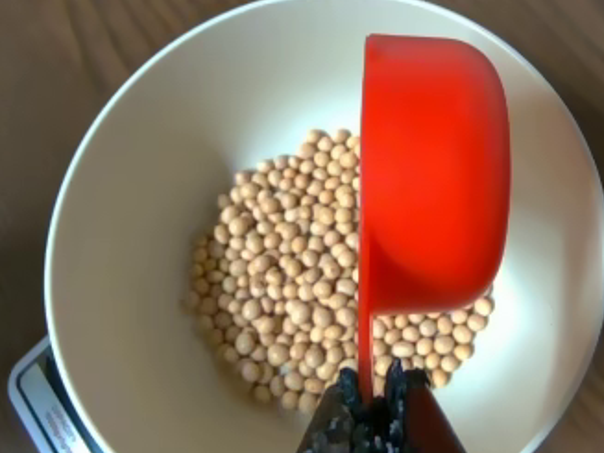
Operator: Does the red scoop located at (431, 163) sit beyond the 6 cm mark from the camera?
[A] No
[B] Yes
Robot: B
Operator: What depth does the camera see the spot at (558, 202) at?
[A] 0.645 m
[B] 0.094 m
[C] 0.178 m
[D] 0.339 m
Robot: C
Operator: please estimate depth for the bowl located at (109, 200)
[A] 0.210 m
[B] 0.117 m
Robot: A
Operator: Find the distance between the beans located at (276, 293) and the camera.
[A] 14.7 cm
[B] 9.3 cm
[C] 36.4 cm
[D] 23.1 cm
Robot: D
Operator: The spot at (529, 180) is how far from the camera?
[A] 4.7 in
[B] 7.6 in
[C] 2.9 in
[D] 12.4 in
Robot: B
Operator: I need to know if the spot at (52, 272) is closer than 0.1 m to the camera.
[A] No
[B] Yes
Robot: A
